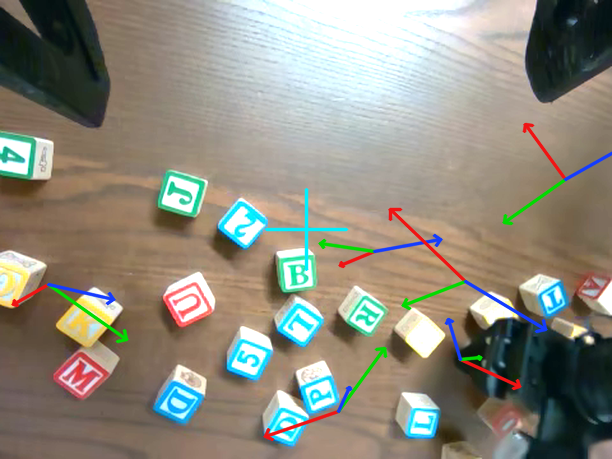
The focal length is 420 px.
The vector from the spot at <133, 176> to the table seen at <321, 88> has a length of 17.6 cm.
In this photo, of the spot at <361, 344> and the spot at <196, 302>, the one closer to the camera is the spot at <196, 302>.
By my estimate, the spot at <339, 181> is 37.8 cm from the camera.
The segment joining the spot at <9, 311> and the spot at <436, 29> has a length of 43.9 cm.
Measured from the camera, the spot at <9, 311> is 34.4 cm away.
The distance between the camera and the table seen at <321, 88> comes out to 36.5 cm.
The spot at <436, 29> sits 37.7 cm from the camera.
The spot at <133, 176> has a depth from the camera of 34.7 cm.
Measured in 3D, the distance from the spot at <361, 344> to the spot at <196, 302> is 16.4 cm.
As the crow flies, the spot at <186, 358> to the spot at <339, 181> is 20.9 cm.
